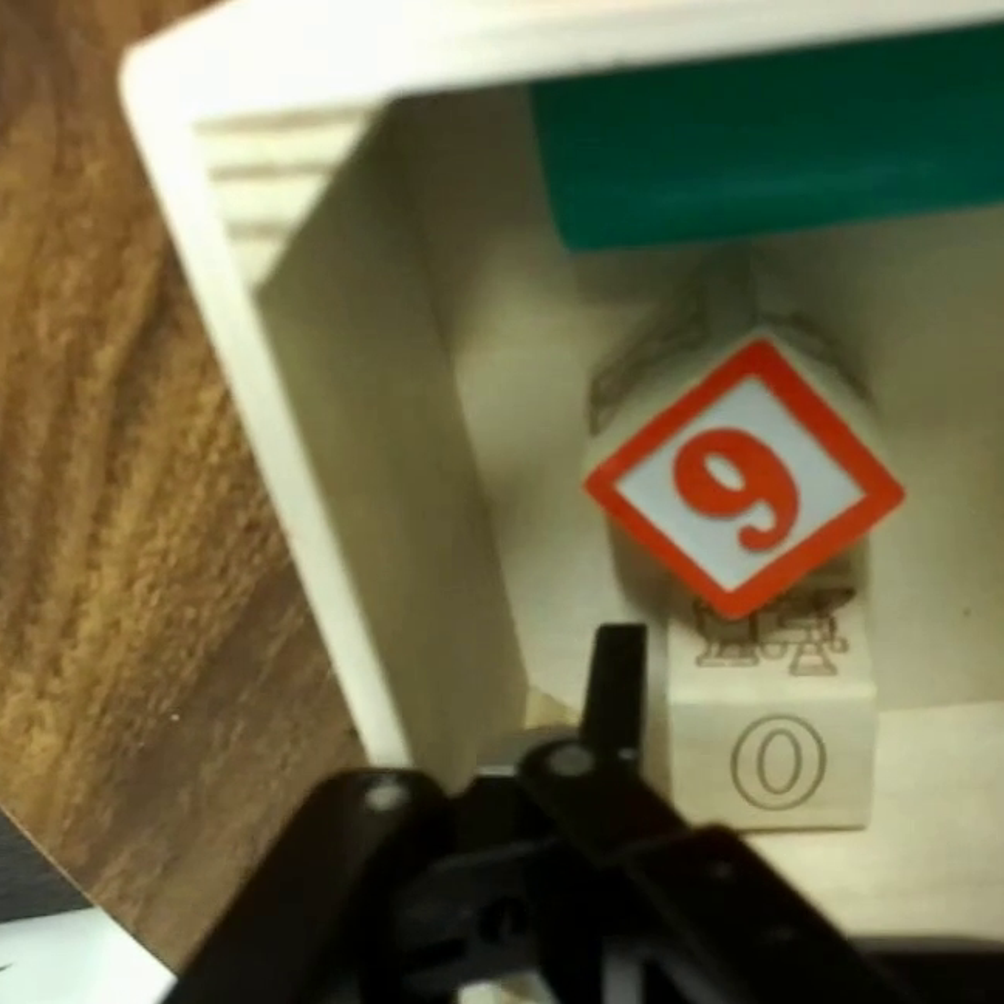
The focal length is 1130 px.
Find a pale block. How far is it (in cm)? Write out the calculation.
Position in the image: (769, 690)
Edge pixels: (669, 711), (876, 706)
Apparent span = sqrt((876 - 669)^2 + (711 - 706)^2) = 207 px
Actual span: about 3.0 cm
Distance = focal length * actual span / apparent span = 1130 * 3.0 / 207 = 16.4 cm
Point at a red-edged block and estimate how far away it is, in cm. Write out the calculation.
Position in the image: (743, 481)
Edge pixels: (661, 559), (848, 394)
Apparent span = sqrt((848 - 661)^2 + (559 - 394)^2) = 249 px
Actual span: about 3.2 cm
Distance = focal length * actual span / apparent span = 1130 * 3.2 / 249 = 14.5 cm
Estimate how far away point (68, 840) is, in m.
0.22
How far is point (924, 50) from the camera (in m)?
0.12
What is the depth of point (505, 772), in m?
0.13
